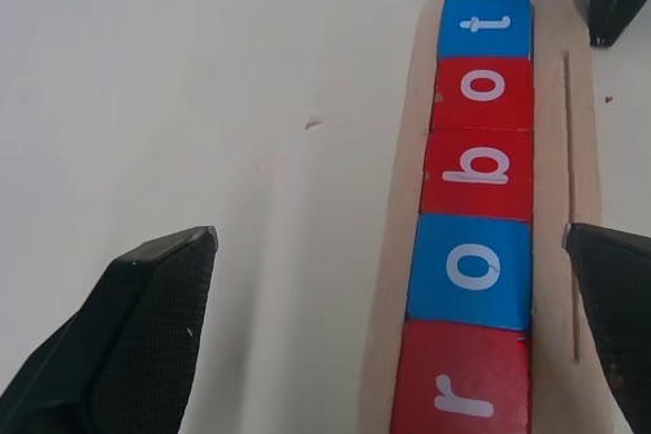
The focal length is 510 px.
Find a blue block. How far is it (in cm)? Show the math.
Pixel: (473, 263)
Opposite edges: (412, 264), (530, 277)
Size in pixels = √((530 - 412)² + (277 - 264)²) = 119 px
Actual size ≈ 2.9 cm
Depth = focal length × actual size / size in pixels = 510 × 2.9 / 119 = 12.4 cm
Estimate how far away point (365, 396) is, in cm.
12.1
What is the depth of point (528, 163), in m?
0.138
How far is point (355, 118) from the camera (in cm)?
17.1
